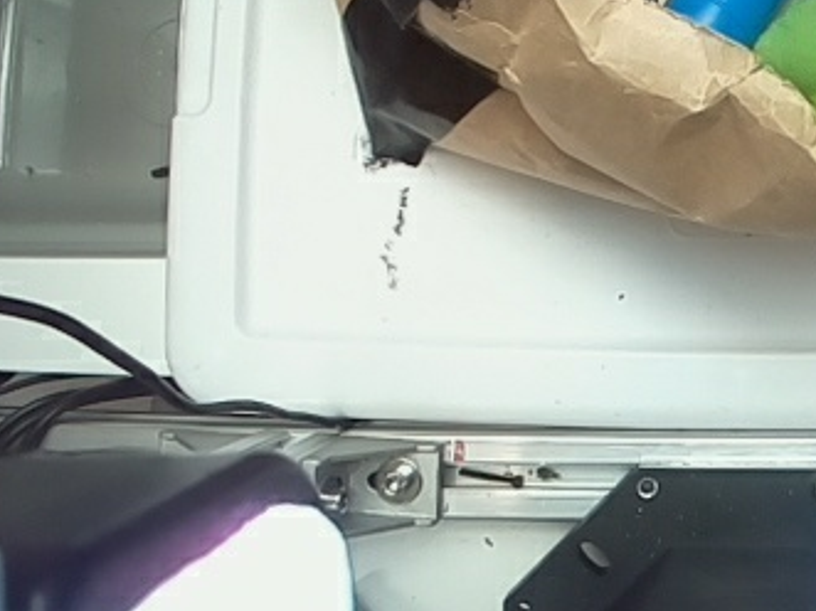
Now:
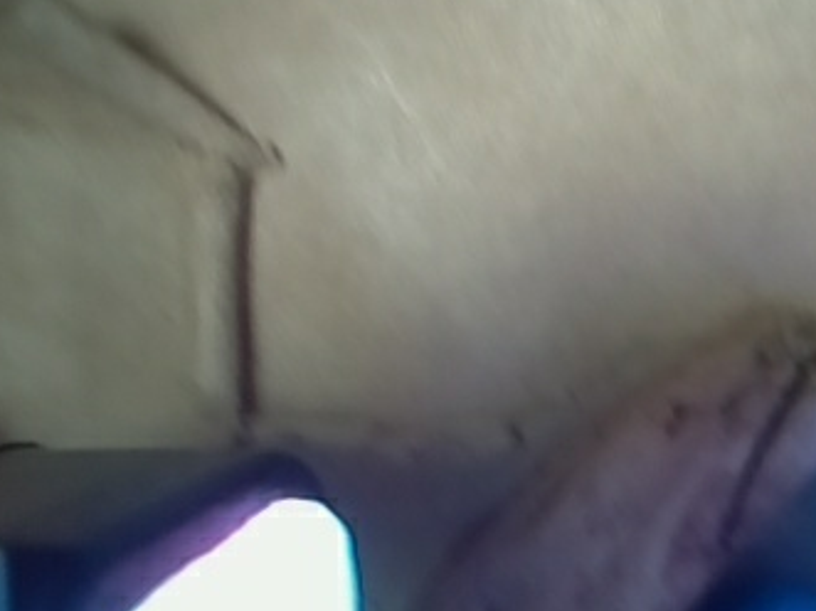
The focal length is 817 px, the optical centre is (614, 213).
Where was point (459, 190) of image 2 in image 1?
out of view
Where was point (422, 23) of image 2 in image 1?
out of view
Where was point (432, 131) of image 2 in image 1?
out of view
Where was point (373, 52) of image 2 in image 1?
out of view
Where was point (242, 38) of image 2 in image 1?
out of view
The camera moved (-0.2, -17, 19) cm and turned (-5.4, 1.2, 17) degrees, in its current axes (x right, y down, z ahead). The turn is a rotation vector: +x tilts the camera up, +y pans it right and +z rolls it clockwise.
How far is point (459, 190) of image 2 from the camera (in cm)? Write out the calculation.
In image 1: out of view, so can't triangulate
Estimated depth ≈ 11.0 cm
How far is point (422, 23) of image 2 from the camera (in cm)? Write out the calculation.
In image 1: out of view, so can't triangulate
Estimated depth ≈ 10.9 cm
